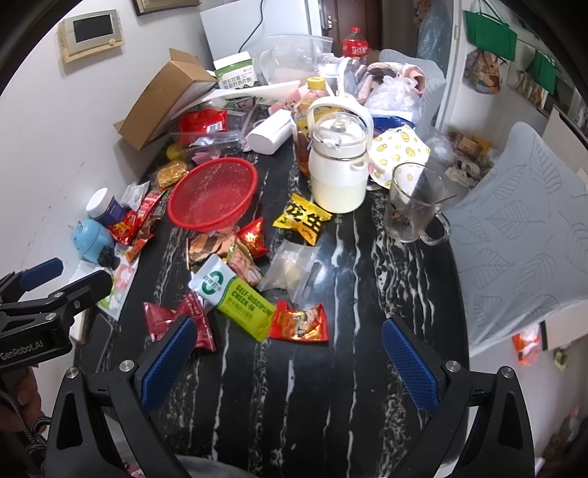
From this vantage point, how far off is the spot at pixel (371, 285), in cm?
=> 31.8 centimetres
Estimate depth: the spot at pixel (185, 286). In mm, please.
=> 355 millimetres
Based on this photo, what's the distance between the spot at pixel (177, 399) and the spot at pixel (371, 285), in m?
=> 0.344 metres
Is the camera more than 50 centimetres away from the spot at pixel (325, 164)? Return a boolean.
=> false
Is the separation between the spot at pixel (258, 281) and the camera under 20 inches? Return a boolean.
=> true
